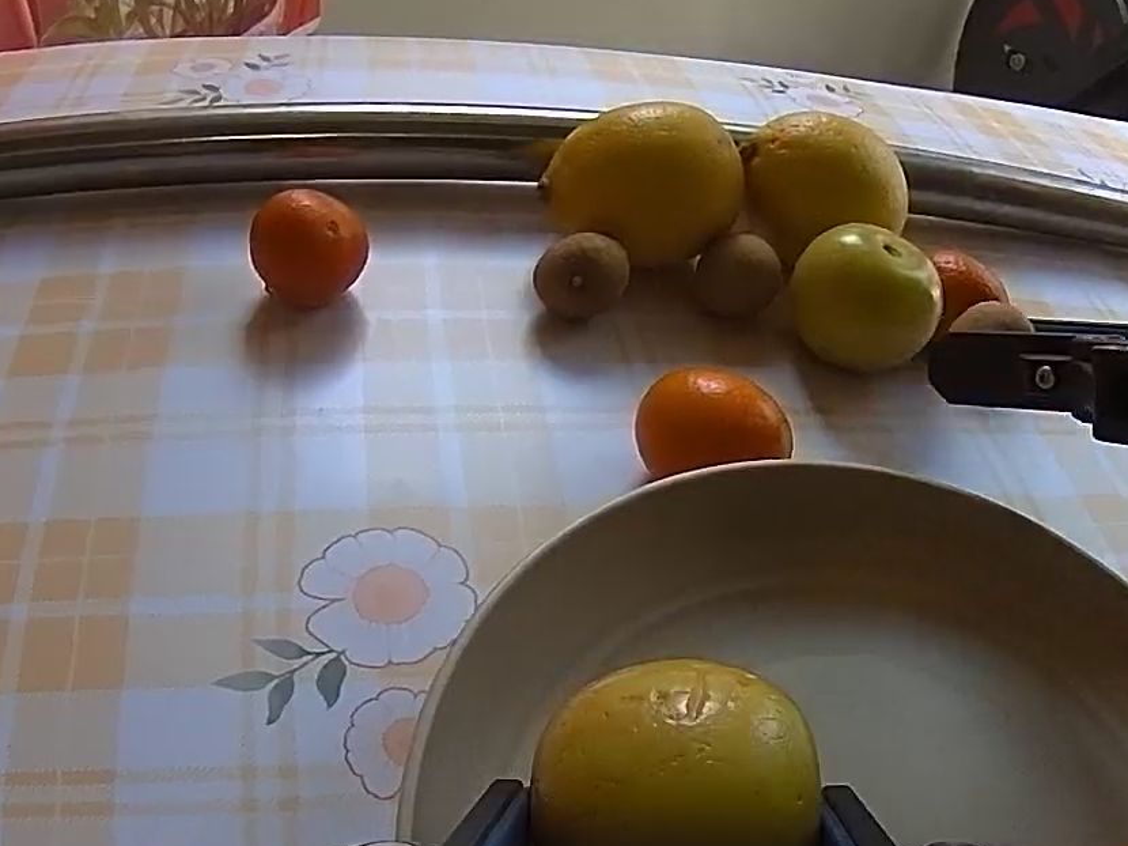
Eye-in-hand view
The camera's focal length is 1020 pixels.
Name the wider object in real life: the small brown fruit at pixel 583,274 or the yellow fruit at pixel 681,771.
a. the small brown fruit
b. the yellow fruit
b.
To get the green apple over to the yellow fruit at pixel 681,771, would it have to move closer to the camera or farther from the camera?
a. farther
b. closer
b.
Seen from the camera, does the small brown fruit at pixel 583,274 appear farther or closer than the yellow fruit at pixel 681,771?
a. closer
b. farther
b.
